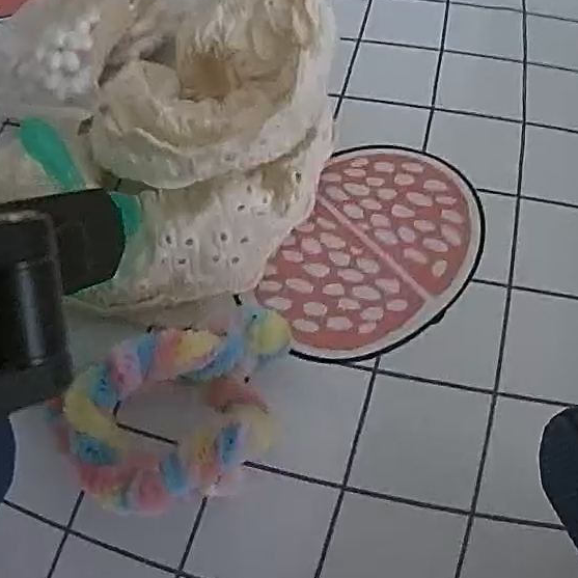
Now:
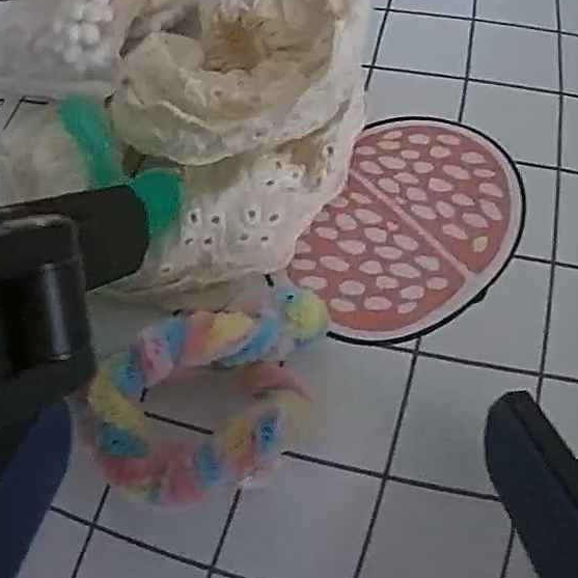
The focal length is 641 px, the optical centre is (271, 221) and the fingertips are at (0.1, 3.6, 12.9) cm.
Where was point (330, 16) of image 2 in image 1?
[297, 46]
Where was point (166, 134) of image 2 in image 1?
[140, 159]
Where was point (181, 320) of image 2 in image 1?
[152, 336]
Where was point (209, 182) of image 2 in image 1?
[183, 205]
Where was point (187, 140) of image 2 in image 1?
[160, 165]
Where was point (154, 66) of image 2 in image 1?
[131, 94]
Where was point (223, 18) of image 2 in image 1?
[197, 49]
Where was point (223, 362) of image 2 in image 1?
[190, 377]
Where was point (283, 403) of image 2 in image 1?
[245, 416]
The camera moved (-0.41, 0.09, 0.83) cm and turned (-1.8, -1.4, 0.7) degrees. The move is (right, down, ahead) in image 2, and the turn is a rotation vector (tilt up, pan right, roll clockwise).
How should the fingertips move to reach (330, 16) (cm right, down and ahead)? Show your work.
Same point in image 1: (297, 46)
Lens distortion: too large to triangulate
Depth by eye: about 14.5 cm
Right of the camera: about 1.4 cm
Down from the camera: about -4.9 cm
From the fingertips = (right, down, depth) - fingertips = (1.4, -4.9, 14.5) - (0.1, 3.6, 12.9) = (1.3, -8.5, 1.6) cm
Is that point where the fingertips would close? no
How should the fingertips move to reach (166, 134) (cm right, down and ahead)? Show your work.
Same point in image 1: (140, 159)
Lens distortion: too large to triangulate
Depth by eye: about 14.4 cm
Right of the camera = (x - centre x) * depth / focal length = (166 - 271) * 14.4 / 641 = -2.4 cm
Down from the camera = (y - centre y) * depth / focal length = (134 - 221) * 14.4 / 641 = -2.0 cm
From the fingertips = (right, down, depth) - fingertips = (-2.4, -2.0, 14.4) - (0.1, 3.6, 12.9) = (-2.5, -5.6, 1.5) cm
Is that point where the fingertips would close? no
